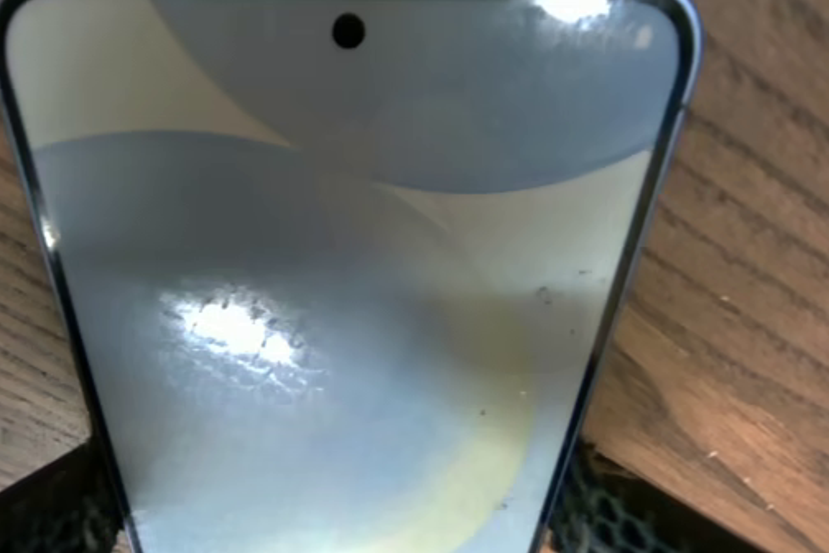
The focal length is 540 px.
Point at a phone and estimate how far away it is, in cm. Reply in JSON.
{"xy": [344, 165], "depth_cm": 6.3}
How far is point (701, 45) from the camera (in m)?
0.064
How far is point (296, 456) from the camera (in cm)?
8.7
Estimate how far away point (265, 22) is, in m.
0.056
